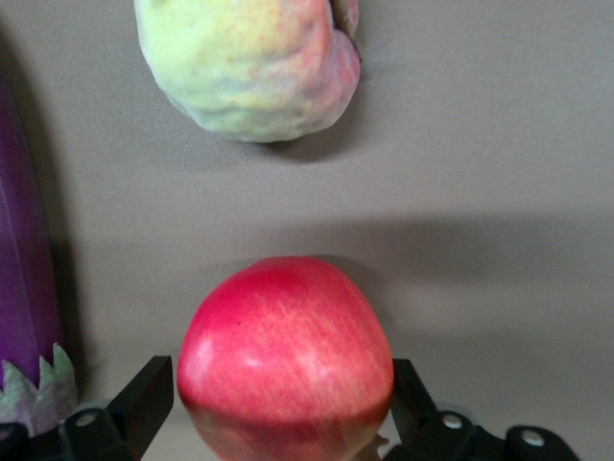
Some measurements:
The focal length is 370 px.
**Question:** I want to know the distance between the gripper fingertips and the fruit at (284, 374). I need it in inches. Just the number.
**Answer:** 2.3

